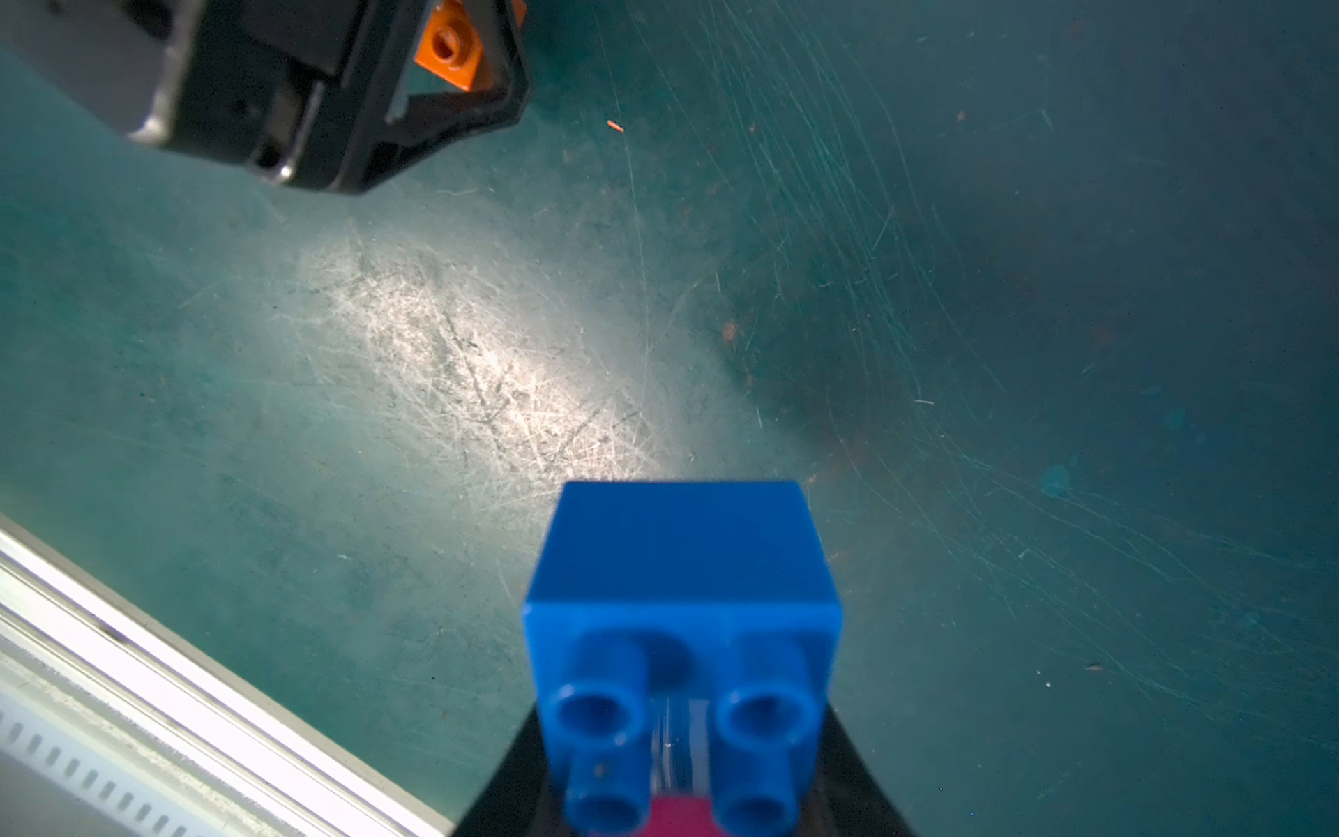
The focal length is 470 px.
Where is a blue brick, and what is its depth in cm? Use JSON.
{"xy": [681, 612], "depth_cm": 6.0}
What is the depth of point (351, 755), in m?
0.25
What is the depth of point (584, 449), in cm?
19.4
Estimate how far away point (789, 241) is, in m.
0.17
